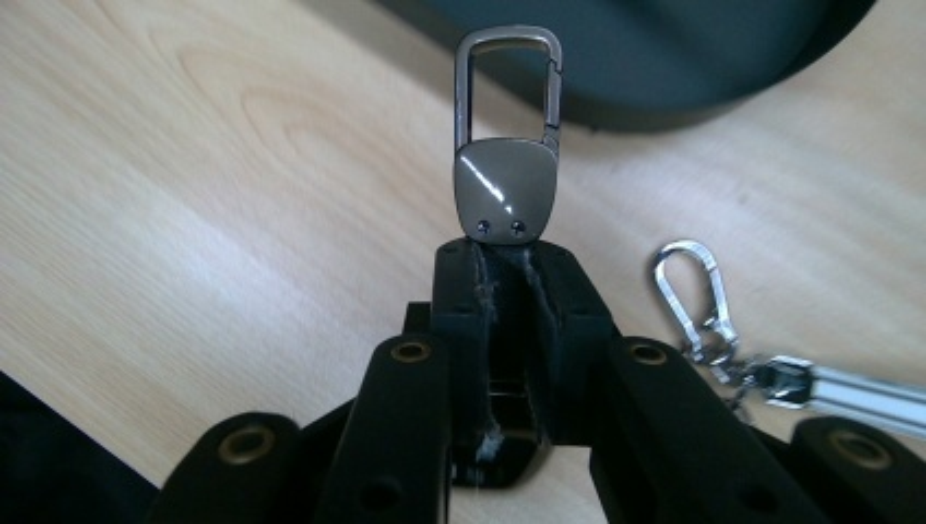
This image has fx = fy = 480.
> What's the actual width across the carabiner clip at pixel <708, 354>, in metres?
0.019 m.
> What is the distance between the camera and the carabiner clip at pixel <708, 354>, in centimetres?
16.8 cm.
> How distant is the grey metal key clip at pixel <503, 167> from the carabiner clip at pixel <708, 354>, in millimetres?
119 mm.
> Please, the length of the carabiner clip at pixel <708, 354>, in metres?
0.047 m.
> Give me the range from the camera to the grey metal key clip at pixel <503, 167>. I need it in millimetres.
97 mm.
